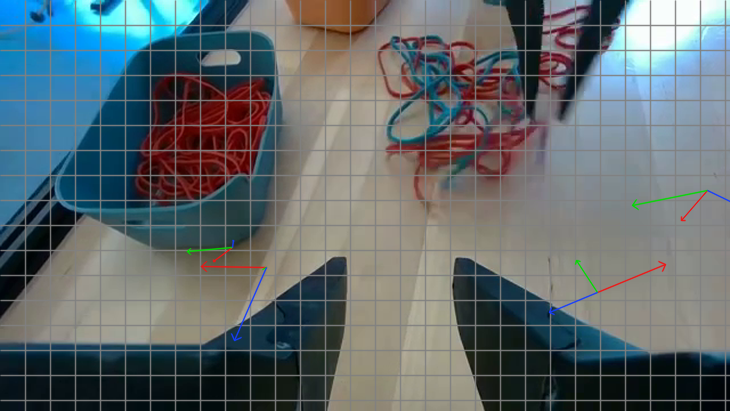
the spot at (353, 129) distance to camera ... 28.7 cm.
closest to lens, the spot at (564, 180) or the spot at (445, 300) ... The spot at (445, 300).
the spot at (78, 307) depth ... 22.2 cm.
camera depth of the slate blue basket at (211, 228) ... 20.8 cm.
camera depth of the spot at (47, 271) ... 23.8 cm.
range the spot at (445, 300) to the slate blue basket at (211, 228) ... 13.8 cm.
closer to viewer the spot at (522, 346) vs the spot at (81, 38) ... The spot at (522, 346).
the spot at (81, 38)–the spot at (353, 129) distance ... 243.6 cm.
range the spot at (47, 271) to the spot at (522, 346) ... 29.2 cm.
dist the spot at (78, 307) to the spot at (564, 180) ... 31.7 cm.
